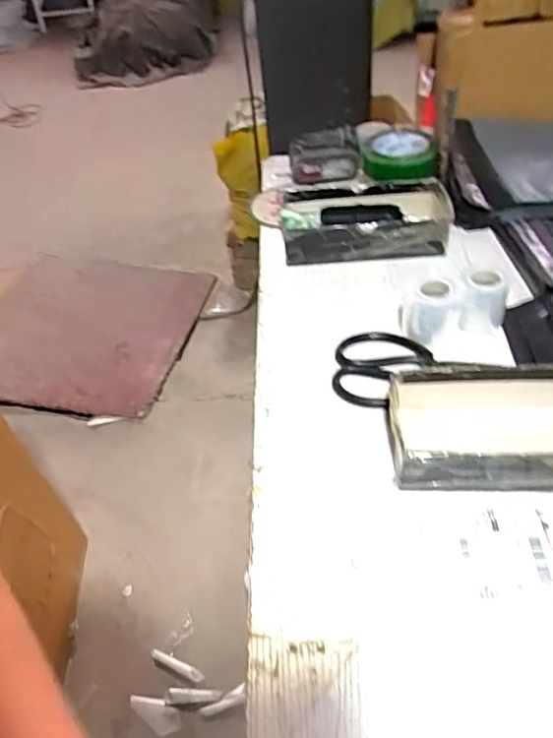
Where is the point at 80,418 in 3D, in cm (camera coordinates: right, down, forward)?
(-59.1, 15.0, 169.2)

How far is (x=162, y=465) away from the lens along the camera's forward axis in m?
1.565

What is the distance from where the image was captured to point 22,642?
0.329 metres

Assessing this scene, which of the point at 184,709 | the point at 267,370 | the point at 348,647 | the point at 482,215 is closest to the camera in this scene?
the point at 348,647

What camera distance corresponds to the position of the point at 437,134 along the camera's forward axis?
83.7 centimetres

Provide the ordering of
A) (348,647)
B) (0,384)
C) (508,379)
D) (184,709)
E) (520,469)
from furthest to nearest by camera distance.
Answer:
(0,384), (184,709), (508,379), (520,469), (348,647)

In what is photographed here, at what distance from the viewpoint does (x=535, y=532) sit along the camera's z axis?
45.9 centimetres

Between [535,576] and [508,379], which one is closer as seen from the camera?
[535,576]

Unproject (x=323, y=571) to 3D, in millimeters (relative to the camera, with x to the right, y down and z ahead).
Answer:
(39, 168, 466)

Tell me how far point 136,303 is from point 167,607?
3.641 feet

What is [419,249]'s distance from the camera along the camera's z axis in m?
0.747

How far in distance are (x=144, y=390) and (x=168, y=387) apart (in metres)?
0.090

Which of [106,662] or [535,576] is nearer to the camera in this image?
[535,576]

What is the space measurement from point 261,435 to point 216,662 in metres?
0.830

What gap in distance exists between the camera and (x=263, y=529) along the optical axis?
49.0cm

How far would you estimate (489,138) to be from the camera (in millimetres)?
971

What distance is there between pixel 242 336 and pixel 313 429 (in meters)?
1.365

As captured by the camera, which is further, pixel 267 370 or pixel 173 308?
pixel 173 308

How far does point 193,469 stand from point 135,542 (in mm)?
240

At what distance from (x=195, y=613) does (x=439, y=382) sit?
94.7 centimetres

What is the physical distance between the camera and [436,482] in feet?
1.623

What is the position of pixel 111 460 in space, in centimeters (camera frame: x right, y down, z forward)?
(-46.7, 25.8, 159.2)

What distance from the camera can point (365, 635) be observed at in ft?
1.384
